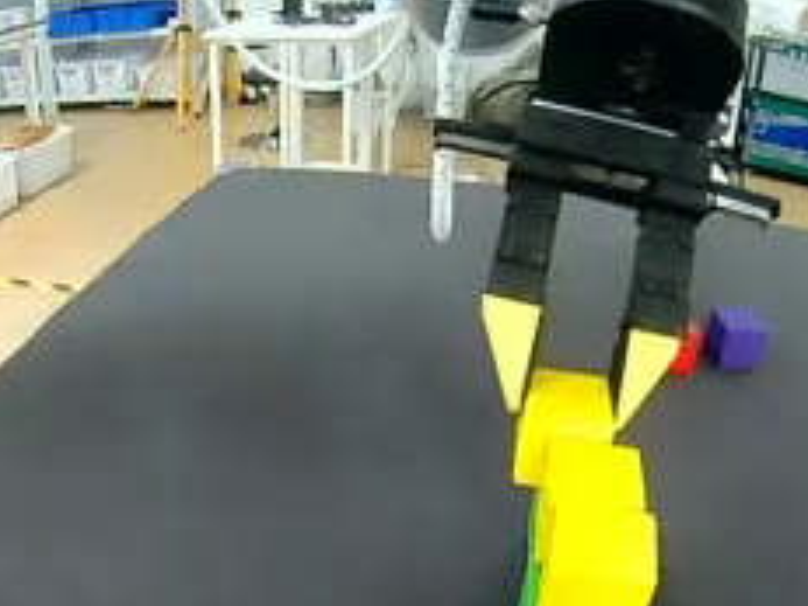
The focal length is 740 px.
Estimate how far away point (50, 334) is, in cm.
44.3
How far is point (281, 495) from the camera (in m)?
0.338
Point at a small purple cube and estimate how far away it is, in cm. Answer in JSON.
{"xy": [736, 331], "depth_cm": 44.8}
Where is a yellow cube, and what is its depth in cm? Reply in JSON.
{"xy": [564, 408], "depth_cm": 25.3}
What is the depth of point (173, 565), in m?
0.296
